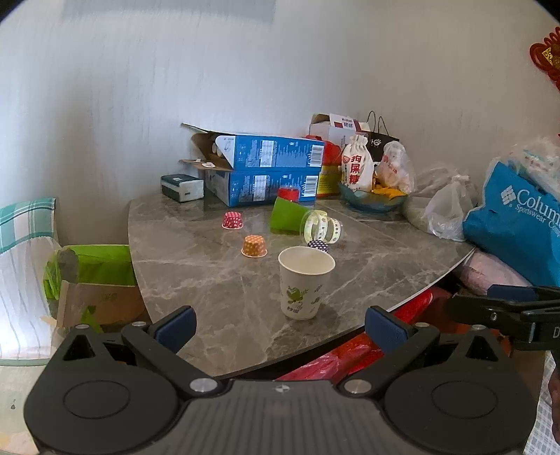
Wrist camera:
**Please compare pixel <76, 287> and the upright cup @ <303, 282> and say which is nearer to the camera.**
the upright cup @ <303, 282>

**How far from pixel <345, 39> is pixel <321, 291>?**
approximately 122.4 cm

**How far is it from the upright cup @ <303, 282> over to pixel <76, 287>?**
approximately 43.9 cm

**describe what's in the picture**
A dark gripper reaches toward a grey table with a white cup, small colorful objects, a blue cardboard box and several bags, with a pale wall behind.

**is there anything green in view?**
Yes, there is.

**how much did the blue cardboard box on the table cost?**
Can't tell the box's price from a photo.

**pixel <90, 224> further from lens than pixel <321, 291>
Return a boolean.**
true

